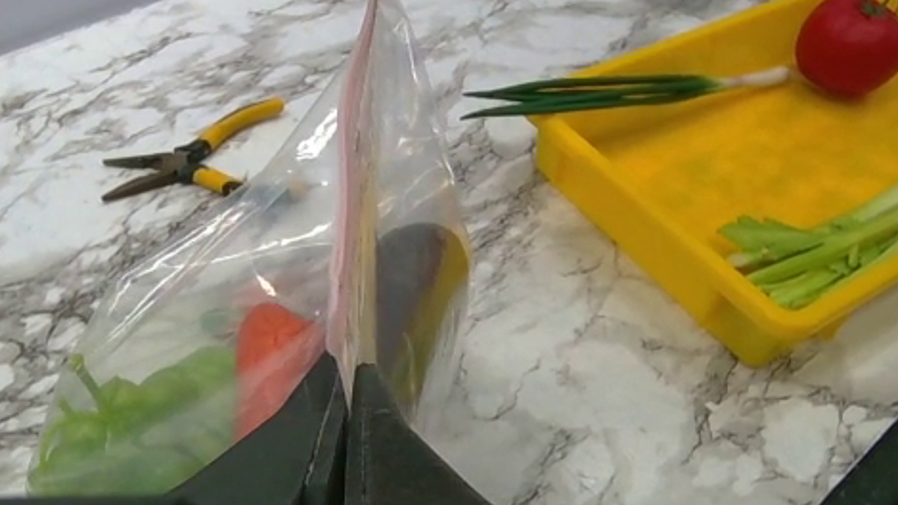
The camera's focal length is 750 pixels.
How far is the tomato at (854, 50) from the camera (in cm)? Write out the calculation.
Real span ~ 8.0 cm
Endpoints: (813, 9), (885, 81)
Span in the image = sqrt((885 - 813)**2 + (81 - 9)**2) = 102 px
Depth = focal length * real span / span in the image = 750 * 8.0 / 102 = 58.8 cm
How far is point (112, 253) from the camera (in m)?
0.520
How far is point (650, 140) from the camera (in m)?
0.583
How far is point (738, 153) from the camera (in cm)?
57.3
